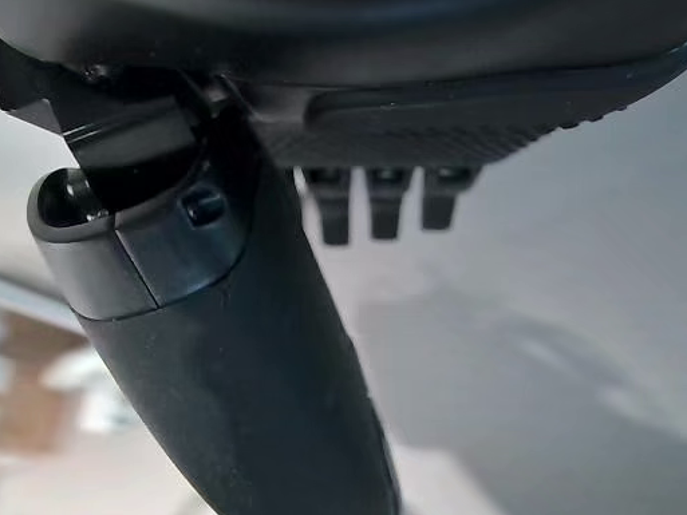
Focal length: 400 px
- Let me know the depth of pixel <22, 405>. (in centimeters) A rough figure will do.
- roughly 92 centimetres
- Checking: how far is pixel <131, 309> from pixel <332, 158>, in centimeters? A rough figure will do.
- roughly 4 centimetres
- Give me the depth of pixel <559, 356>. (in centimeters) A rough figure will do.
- roughly 59 centimetres
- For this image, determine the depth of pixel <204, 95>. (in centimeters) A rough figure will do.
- roughly 6 centimetres
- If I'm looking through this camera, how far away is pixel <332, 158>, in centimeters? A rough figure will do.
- roughly 7 centimetres
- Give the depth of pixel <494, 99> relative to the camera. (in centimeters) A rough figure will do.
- roughly 6 centimetres
